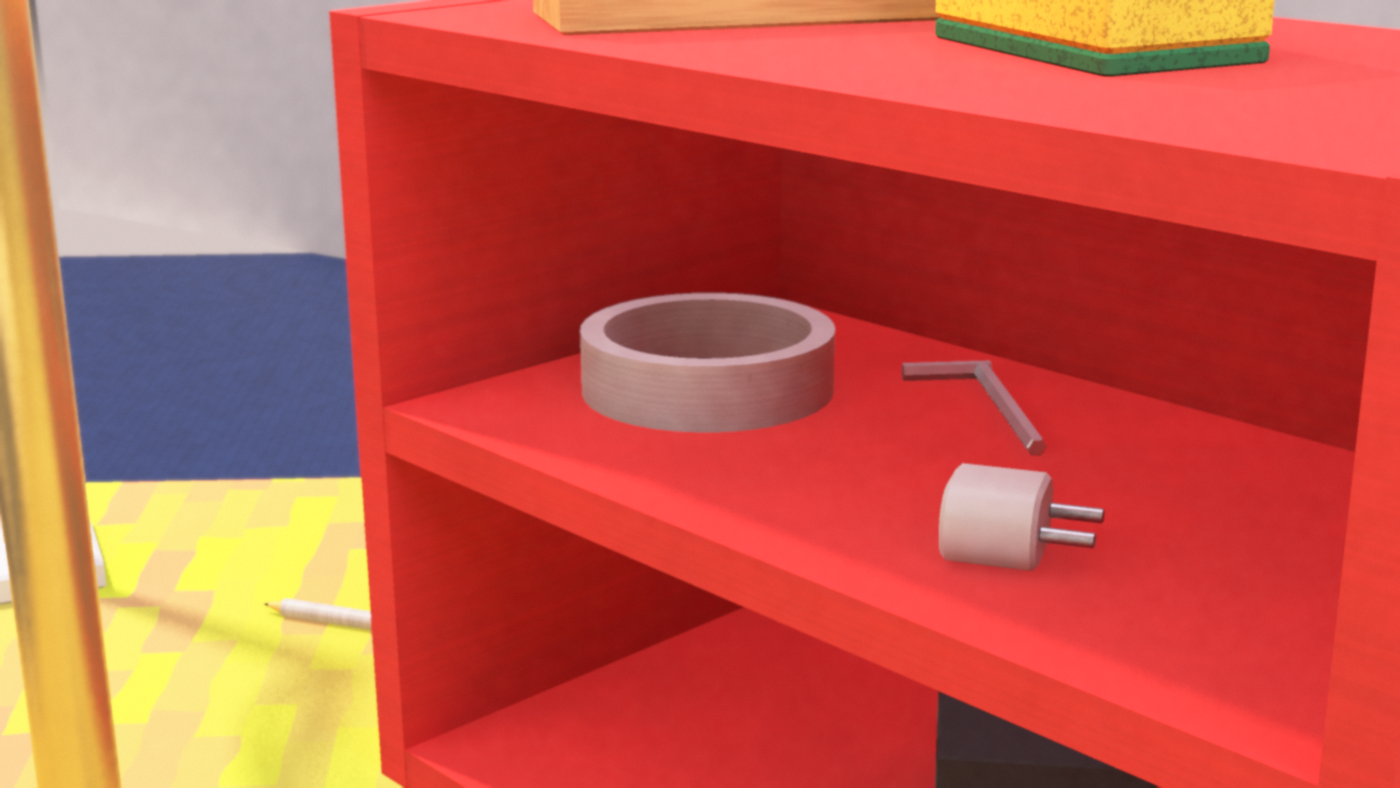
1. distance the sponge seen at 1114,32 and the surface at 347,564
54.8 cm
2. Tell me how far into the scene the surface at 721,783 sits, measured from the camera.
69.4 cm
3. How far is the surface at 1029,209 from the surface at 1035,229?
0.8 cm
